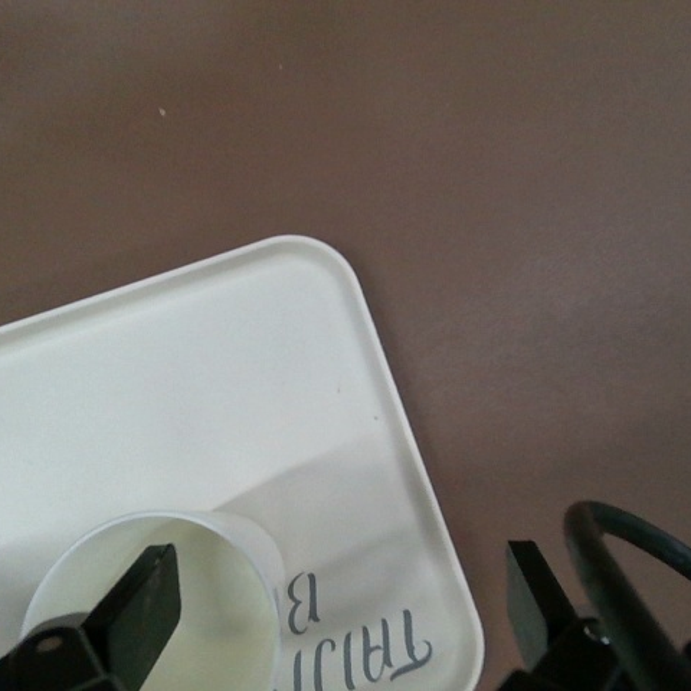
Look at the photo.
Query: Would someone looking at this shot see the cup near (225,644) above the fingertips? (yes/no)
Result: no
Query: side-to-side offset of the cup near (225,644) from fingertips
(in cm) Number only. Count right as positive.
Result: -5.3
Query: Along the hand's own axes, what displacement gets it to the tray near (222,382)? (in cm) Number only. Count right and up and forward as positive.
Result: (-6.0, 3.3, 10.0)
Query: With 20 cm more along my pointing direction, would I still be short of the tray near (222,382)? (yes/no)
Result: no
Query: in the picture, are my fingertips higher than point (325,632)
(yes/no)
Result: yes
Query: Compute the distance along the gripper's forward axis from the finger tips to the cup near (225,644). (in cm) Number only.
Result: 6.1
